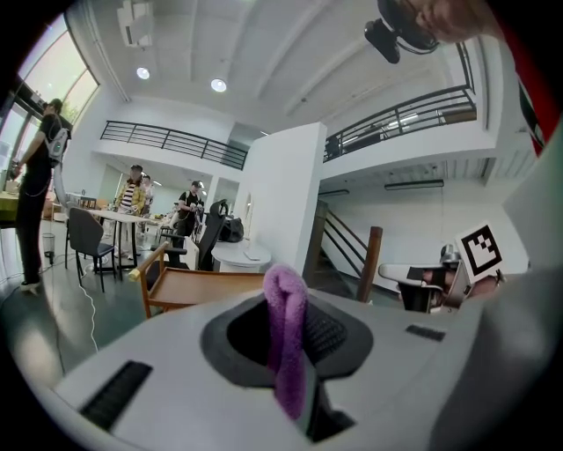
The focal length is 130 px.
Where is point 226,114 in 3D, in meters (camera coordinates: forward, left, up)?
(3.624, 1.936, 3.887)

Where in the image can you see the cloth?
(288, 339)

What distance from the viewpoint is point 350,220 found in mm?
2966

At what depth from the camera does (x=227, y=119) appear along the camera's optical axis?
12.092 ft

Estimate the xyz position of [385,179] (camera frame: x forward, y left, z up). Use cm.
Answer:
(215.8, -205.3, 91.4)

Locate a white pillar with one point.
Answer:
(282,203)

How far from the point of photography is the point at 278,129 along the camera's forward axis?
4.46 meters

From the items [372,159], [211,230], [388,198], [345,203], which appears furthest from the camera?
[345,203]

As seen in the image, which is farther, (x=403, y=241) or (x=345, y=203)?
(x=345, y=203)

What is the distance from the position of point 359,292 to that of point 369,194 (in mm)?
2167

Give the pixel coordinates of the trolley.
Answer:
[198,286]

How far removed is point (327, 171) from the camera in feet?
8.29

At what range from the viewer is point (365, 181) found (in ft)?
8.16

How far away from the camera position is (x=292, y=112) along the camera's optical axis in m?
3.82

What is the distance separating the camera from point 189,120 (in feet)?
9.91

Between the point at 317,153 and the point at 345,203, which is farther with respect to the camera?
the point at 345,203

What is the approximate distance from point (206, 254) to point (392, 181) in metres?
3.20

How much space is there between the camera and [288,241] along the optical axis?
1.09 m

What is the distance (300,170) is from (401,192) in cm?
236.7

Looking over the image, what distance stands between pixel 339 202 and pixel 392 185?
5.049 ft
